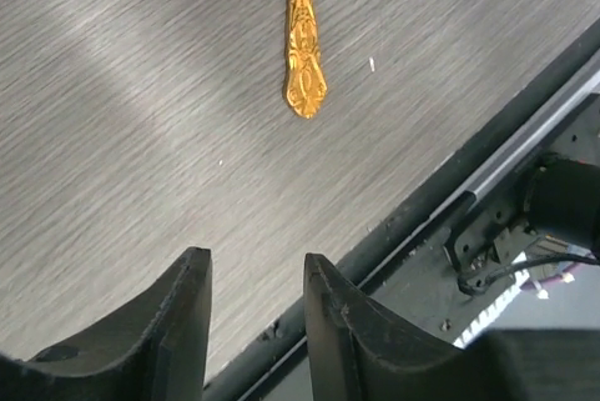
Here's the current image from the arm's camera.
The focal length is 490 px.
Would a move to the left bring the gripper in line with the shiny golden utensil? (Y/N) -> N
How far in the gripper's pointing direction does the shiny golden utensil lie beyond the fingertips? Round it. Tell me briefly. -> The shiny golden utensil is 14cm ahead.
